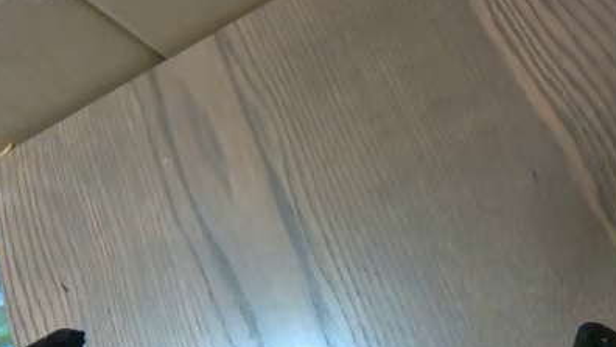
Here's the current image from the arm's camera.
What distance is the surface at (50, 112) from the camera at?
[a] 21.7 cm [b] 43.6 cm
b
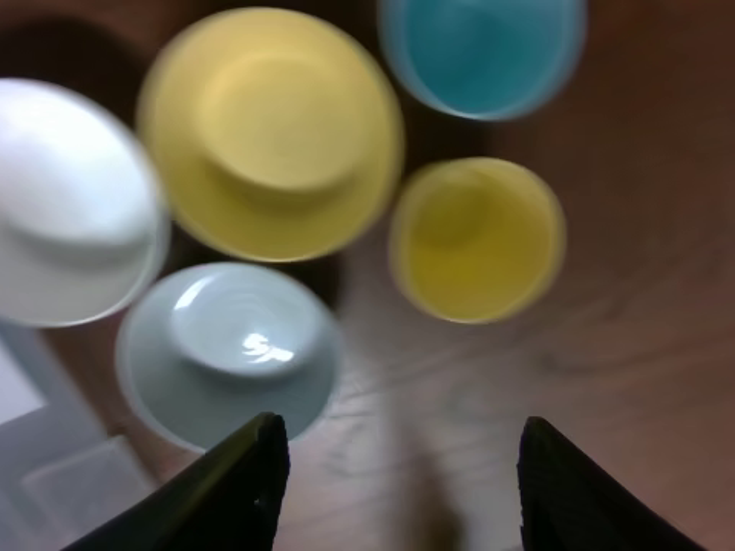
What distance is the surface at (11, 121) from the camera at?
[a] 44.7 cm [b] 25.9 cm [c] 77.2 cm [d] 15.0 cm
b
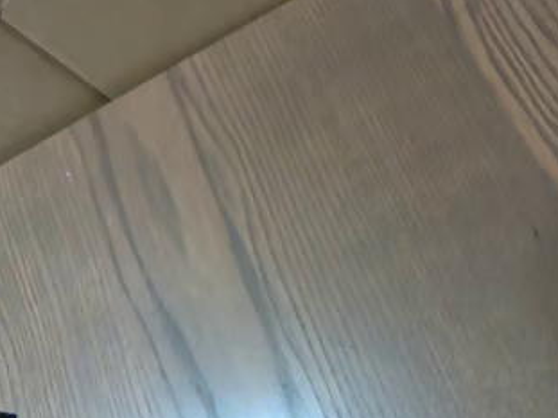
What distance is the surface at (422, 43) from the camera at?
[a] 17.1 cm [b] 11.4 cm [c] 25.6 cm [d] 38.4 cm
d
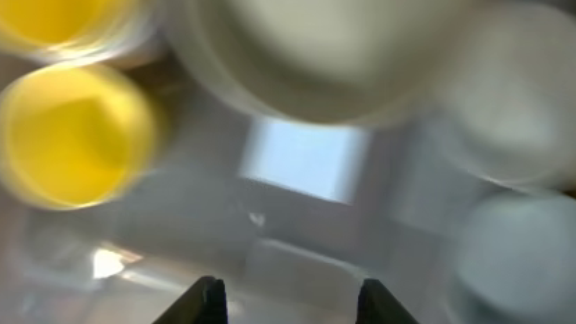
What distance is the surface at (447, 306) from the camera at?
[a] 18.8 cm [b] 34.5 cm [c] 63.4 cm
b
